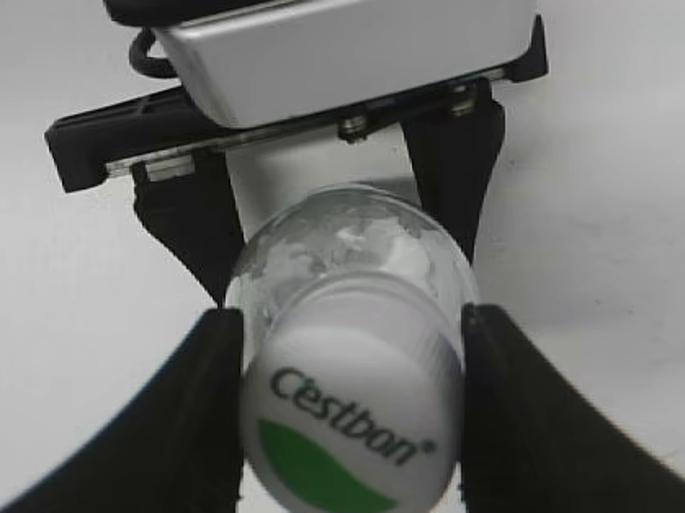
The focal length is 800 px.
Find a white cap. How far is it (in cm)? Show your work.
Position in the image: (350, 420)
Opposite edges: (242, 404), (460, 404)
Size in the image = 460 - 242 = 218 px
Physical size ~ 2.8 cm
Depth = focal length * physical size / size in the image = 800 * 2.8 / 218 = 10.3 cm
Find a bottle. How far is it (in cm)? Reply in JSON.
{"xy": [350, 286], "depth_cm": 11.2}
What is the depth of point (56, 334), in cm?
28.9
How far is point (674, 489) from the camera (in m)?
0.07
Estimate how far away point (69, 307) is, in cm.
28.8
